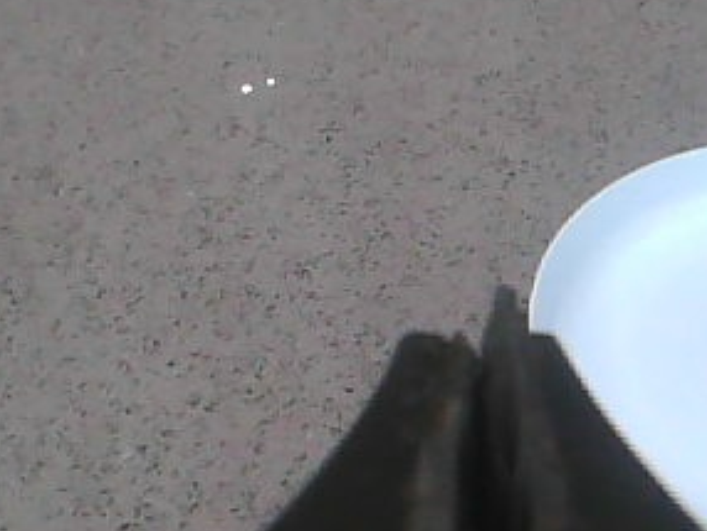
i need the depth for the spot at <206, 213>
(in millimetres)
494mm
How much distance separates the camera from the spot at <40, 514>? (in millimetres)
396mm
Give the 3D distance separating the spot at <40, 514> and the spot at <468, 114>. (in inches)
9.3in
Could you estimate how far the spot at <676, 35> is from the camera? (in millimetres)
543mm
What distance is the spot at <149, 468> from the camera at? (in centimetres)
40.3cm
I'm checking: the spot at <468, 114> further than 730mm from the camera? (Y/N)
N
